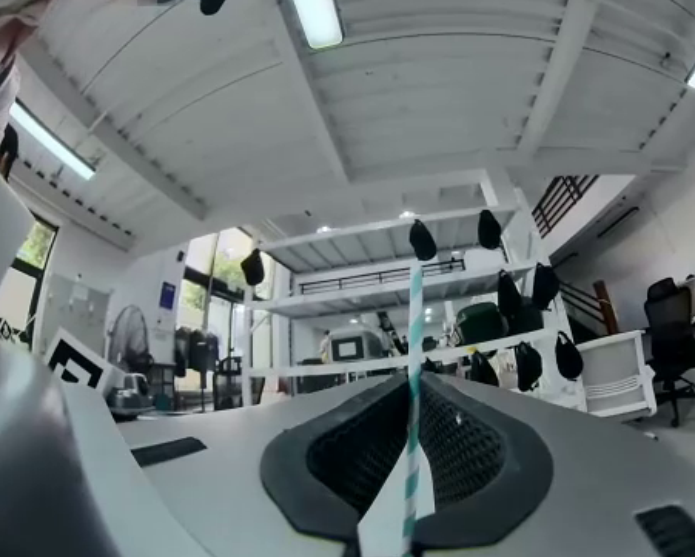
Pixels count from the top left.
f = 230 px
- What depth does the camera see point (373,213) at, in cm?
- 447.0cm
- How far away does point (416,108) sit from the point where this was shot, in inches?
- 64.0in
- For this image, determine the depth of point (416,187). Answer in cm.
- 220.1cm
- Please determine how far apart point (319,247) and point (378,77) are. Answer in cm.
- 136.6cm
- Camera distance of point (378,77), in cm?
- 139.9cm
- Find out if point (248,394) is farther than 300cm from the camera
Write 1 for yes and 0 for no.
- 0
